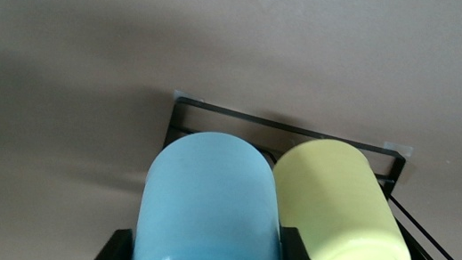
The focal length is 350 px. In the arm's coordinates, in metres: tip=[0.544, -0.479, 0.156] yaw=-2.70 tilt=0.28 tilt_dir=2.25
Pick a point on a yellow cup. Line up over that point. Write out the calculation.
Yellow cup: pixel (330, 197)
Going straight down, the gripper lands at: (205, 118)
Offset right in the image ≈ 0.077 m
Offset up in the image ≈ -0.012 m
Image right, in the arm's axes = (cos(yaw), sin(yaw)) = (cos(-2.70), sin(-2.70)) = (-0.904, -0.427)
Image up, in the arm's axes = (-sin(yaw), cos(yaw)) = (0.427, -0.904)
Move = offset right · image right + offset up · image up = 0.077 · (-0.904, -0.427) + (-0.012) · (0.427, -0.904) = (-0.075, -0.022) m
New position = tip + move = (0.544, -0.479) + (-0.075, -0.022) = (0.469, -0.501) m
Length of the move = √((-0.075)² + (-0.022)²) = 0.078 m
Lined up before the move (within 0.02 m)? 0.078 ≥ 0.02, so no
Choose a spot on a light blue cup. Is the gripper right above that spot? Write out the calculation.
Light blue cup: pixel (206, 259)
Going straight down, the gripper lands at: (205, 118)
Offset right in the image ≈ -0.001 m
Offset up in the image ≈ 0.027 m, after correcting for the viewing angle (in raw pixels, the point is below the landing spot)
Image right, in the arm's axes = (cos(yaw), sin(yaw)) = (cos(-2.70), sin(-2.70)) = (-0.904, -0.427)
Image up, in the arm's axes = (-sin(yaw), cos(yaw)) = (0.427, -0.904)
Move = offset right · image right + offset up · image up = -0.001 · (-0.904, -0.427) + 0.027 · (0.427, -0.904) = (0.012, -0.024) m
New position = tip + move = (0.544, -0.479) + (0.012, -0.024) = (0.556, -0.503) m
Length of the move = √(0.012² + (-0.024)²) = 0.027 m
Lined up (within 0.02 m)? 0.027 ≥ 0.02, so no
